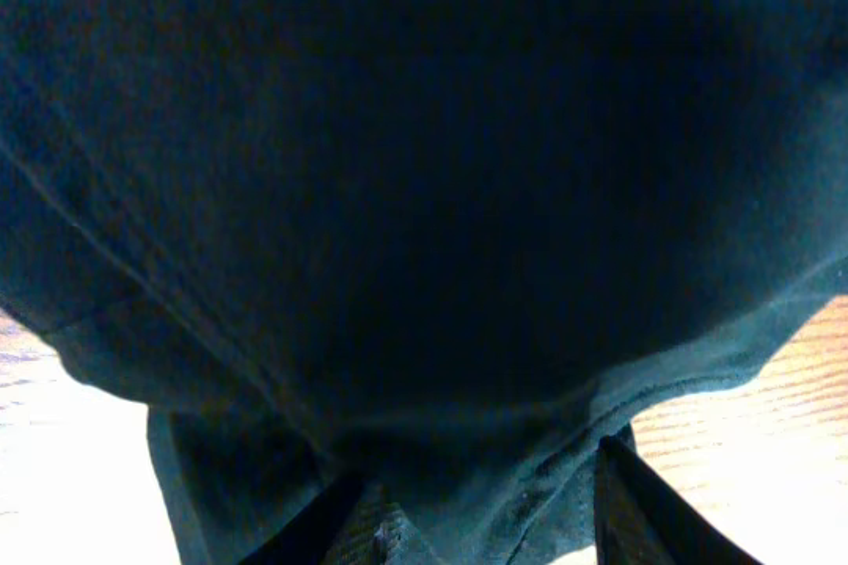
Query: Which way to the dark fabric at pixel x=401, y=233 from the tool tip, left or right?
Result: left
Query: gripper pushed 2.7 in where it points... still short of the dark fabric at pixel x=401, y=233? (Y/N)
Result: N
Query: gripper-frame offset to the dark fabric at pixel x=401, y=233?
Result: left: 0.7 in, up: 1.4 in, forward: 1.2 in
